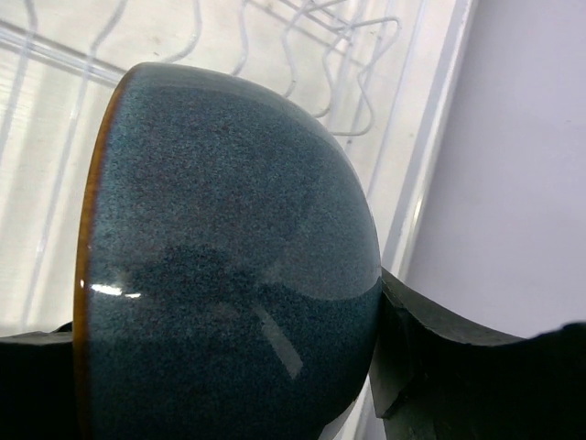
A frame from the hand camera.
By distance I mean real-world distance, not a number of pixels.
1. Distance from the point at <379, 296> to the point at <497, 44>?
Just about 41.1cm.
2. is the point at <268, 46> behind the point at <496, 209> depth-wise
Yes or no?
no
3. Guess how far the point at <525, 196> is from the lens.
34.1cm from the camera.
4. The point at <572, 117>: more than 20cm from the lens or not? Yes or no?
yes
5. What's the distance from my viewpoint to the point at <497, 44>?
The depth is 39.4cm.
6. What's the camera depth reading for the point at <379, 296>?
Maybe 10.2cm.
7. Along the viewing direction, how far away is the point at <542, 373>?
Depth: 4.1cm.
8. So how far is the point at <542, 373> from the point at <572, 117>?
Straight line: 36.8cm.
